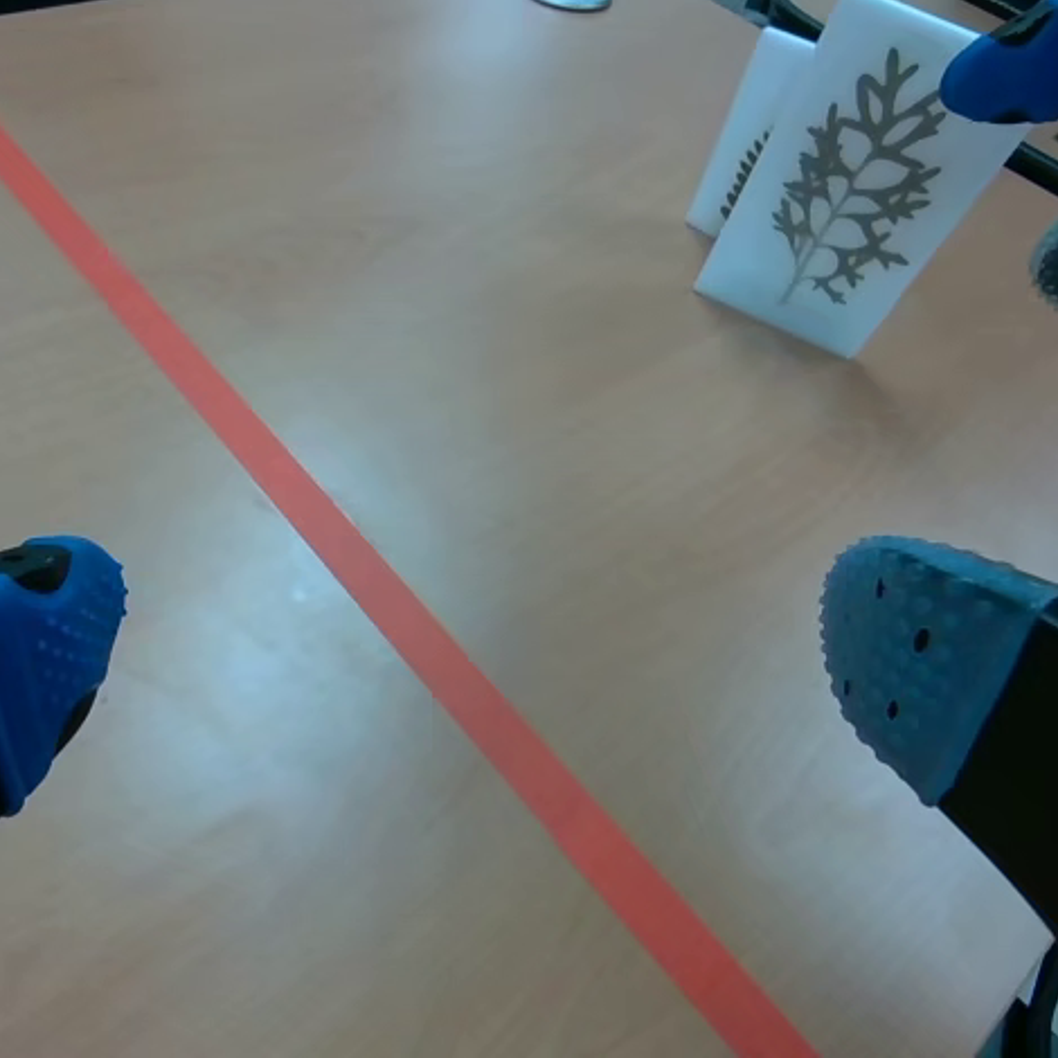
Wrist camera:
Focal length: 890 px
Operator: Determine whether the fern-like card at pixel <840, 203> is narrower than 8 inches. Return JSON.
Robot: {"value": true}
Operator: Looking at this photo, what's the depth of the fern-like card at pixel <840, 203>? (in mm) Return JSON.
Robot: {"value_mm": 397}
